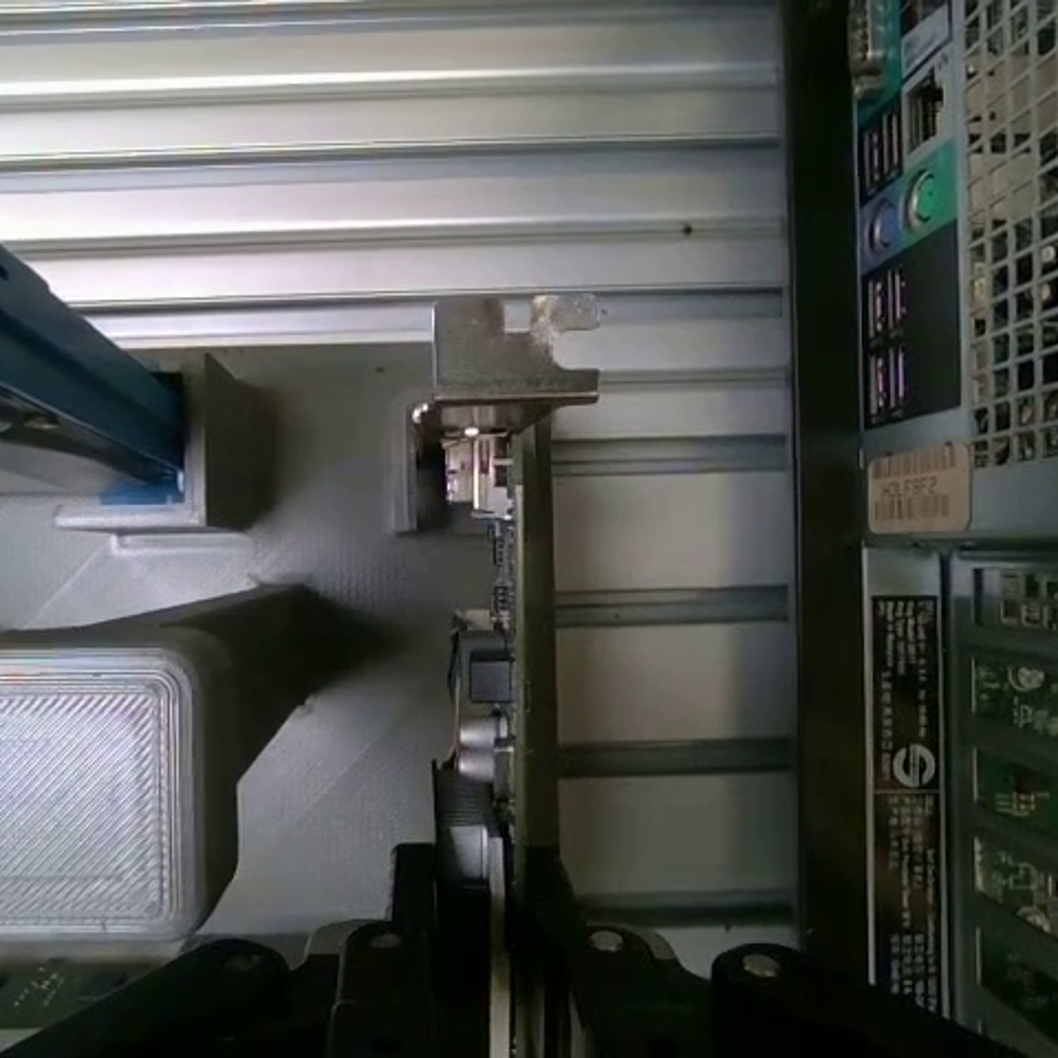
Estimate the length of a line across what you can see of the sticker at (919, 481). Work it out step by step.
Physical size ≈ 1.7 cm
Edge pixels: (919, 450), (919, 532)
Size in pixels = 532 − 450 = 82 px
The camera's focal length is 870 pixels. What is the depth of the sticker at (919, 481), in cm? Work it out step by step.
Distance from the camera = focal length × physical size / size in pixels = 870 × 1.7 / 82 = 18.0 cm
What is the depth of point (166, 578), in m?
0.22
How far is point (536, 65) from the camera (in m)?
0.23
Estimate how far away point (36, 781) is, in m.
0.08
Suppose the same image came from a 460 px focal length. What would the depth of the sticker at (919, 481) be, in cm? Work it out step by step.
Distance from the camera = focal length × physical size / size in pixels = 460 × 1.7 / 82 = 9.5 cm
